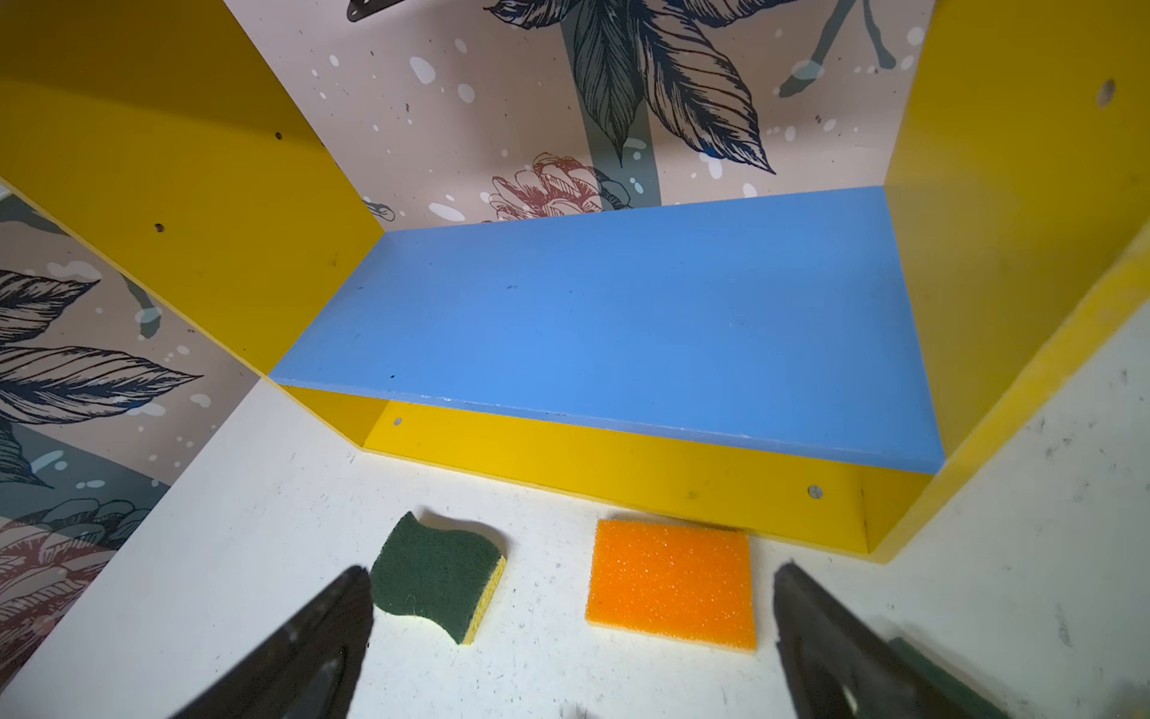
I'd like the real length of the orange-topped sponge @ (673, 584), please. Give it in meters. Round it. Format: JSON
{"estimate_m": 0.11}

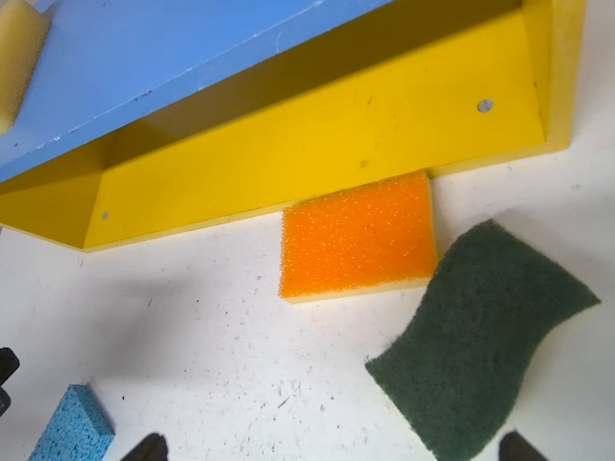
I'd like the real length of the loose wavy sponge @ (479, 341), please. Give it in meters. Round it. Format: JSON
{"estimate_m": 0.11}

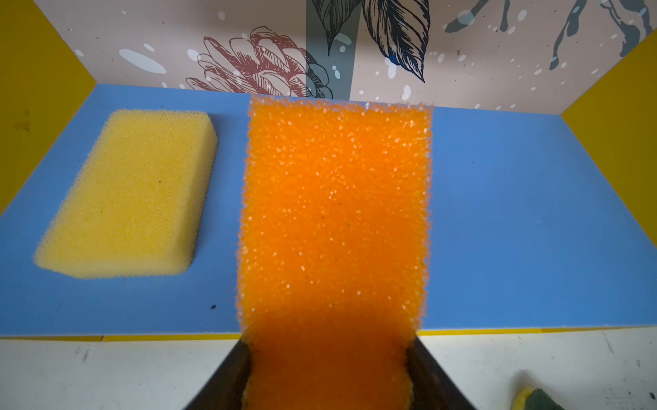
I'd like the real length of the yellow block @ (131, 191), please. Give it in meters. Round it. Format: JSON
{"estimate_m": 0.12}

